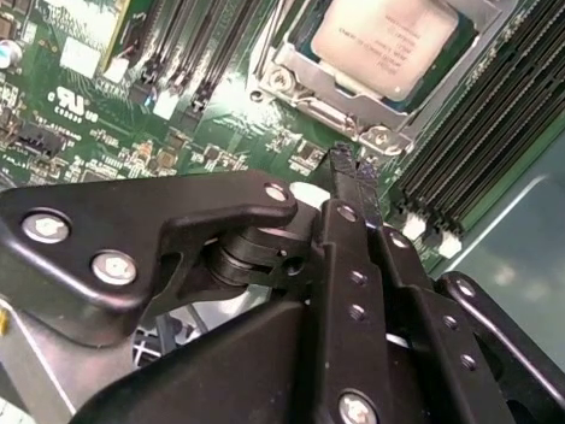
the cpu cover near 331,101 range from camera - 0.188 m
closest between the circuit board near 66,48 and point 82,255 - point 82,255
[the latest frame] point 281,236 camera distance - 0.111 m
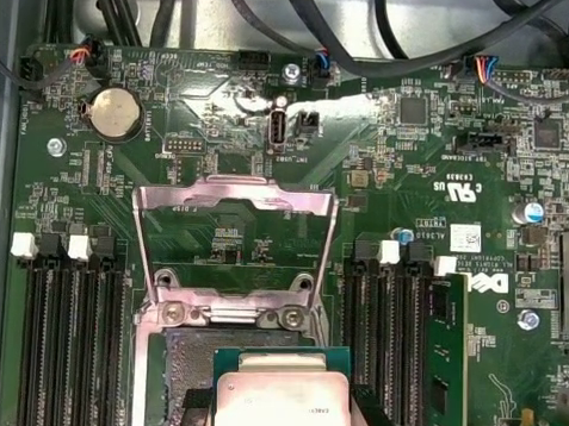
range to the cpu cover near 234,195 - 0.191 m
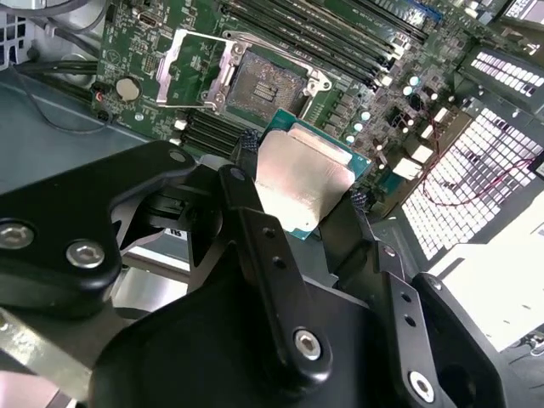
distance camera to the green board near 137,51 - 0.287 m
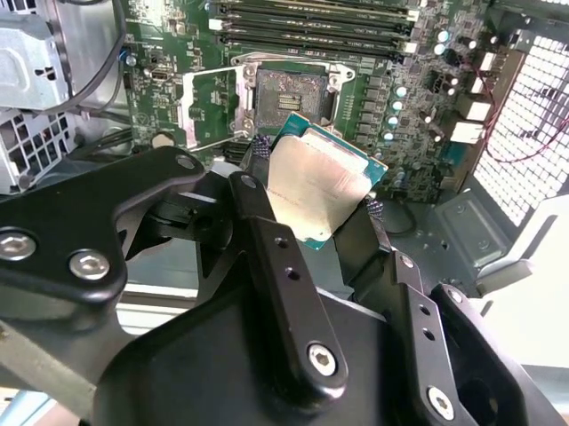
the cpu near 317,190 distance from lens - 0.146 m
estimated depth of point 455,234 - 0.280 m
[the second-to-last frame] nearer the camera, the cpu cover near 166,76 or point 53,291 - point 53,291
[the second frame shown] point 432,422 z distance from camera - 0.180 m
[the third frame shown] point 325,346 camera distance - 0.064 m
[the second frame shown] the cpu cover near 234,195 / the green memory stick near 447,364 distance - 0.101 m
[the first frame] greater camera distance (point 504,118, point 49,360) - point 504,118
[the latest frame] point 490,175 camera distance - 0.277 m
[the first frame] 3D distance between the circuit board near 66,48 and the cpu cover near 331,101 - 0.104 m
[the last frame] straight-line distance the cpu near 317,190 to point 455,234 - 0.184 m
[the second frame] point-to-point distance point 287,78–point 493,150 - 0.091 m
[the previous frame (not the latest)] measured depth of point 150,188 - 0.090 m
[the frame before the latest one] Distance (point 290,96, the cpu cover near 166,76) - 0.110 m
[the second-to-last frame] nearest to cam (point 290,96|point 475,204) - point 475,204
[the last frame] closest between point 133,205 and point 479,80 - point 133,205
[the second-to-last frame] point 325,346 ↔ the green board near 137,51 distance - 0.300 m
